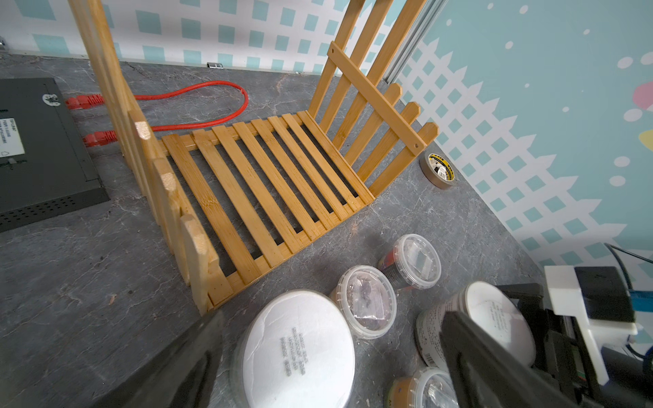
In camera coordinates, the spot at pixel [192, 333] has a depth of 8 cm.
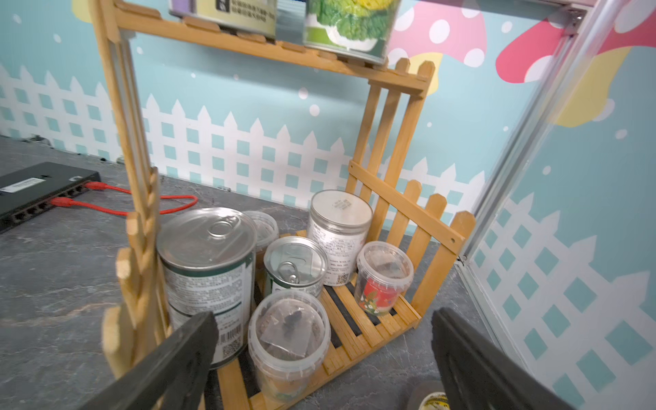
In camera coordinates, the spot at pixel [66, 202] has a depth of 38 cm.
